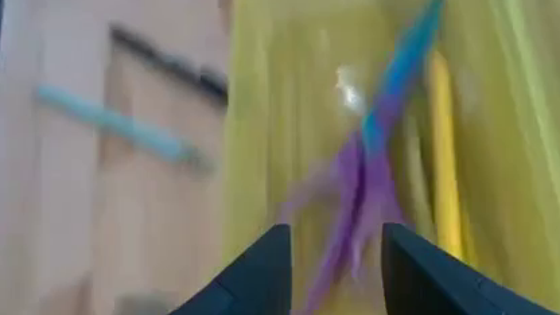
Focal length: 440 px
distance camera point column 57, row 181
Around 30.7 cm
Distance of point column 282, row 4 from the lens?
Around 28.2 cm
How do the yellow pencil at column 446, row 152 and point column 341, row 32 compare, which is closer to the camera?
The yellow pencil at column 446, row 152
Distance from point column 282, row 4 to the yellow pencil at column 446, row 152?
Around 14.3 cm
